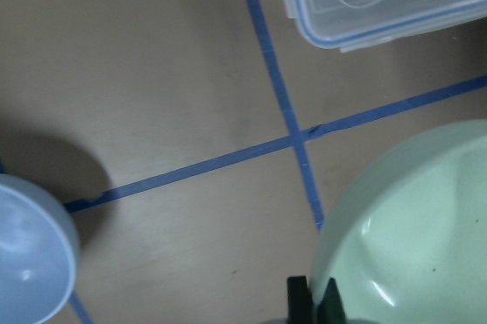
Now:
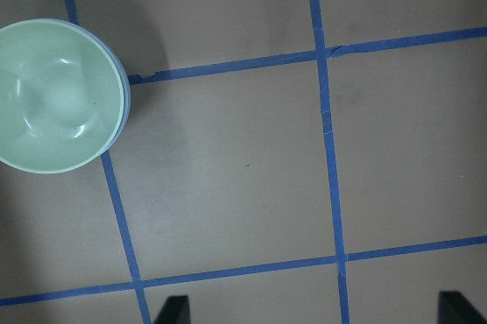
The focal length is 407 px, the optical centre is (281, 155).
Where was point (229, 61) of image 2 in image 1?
[188, 166]
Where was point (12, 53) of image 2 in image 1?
out of view
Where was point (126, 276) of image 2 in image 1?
out of view
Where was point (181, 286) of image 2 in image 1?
out of view
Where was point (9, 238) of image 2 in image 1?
out of view
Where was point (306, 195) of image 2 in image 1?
hidden
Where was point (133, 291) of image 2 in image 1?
out of view
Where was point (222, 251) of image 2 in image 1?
out of view
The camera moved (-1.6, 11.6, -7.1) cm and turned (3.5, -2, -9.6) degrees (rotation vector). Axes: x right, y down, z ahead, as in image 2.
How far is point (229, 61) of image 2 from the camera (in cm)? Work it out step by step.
Match in image 1: (188, 166)
Lens distortion: small
With the camera's turn undone = (188, 166) rotated by (-3.5, 2, 9.6) degrees = (200, 176)
Parallax in y = 176 − 61 = 115 px
Pixels from centre = 176 − 155 = 21 px
Depth = (focal length × move down − pixels from centre × move ahead) ÷ parallax = (407 × 11.6 − 21 × (-7.1)) ÷ 115 = (4721.2 − (-149.1)) ÷ 115 = 4870.3 ÷ 115 = 42.4 cm
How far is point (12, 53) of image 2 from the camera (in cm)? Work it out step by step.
Match in image 1: out of view, so can't triangulate
Depth by eye ≈ 38.0 cm
